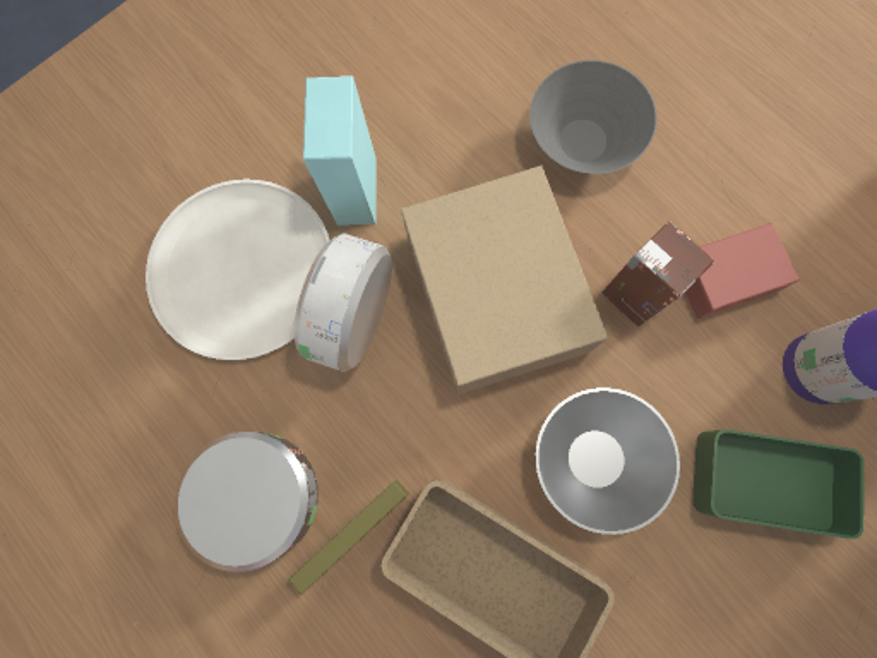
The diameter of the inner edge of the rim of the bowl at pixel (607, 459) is 3.4 inches.
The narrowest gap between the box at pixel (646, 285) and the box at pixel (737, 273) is 0.5 inches.
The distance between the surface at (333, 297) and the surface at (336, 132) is 3.8 inches.
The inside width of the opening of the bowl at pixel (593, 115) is 3.4 inches.
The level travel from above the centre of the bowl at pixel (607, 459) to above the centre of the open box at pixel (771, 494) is 4.4 inches.
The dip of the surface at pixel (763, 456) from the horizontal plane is 0 degrees.
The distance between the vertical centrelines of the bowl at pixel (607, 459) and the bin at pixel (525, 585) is 3.9 inches.
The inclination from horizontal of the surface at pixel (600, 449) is 0 degrees.
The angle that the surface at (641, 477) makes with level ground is 48 degrees.
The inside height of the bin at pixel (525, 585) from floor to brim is 1.5 inches.
